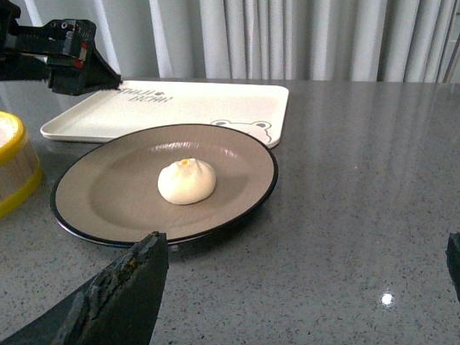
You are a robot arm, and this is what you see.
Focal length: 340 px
the taupe plate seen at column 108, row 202 lateral offset from jaws (inches; count right as positive) = -6.8
forward reach from the jaw tips to the taupe plate (inches) = 8.0
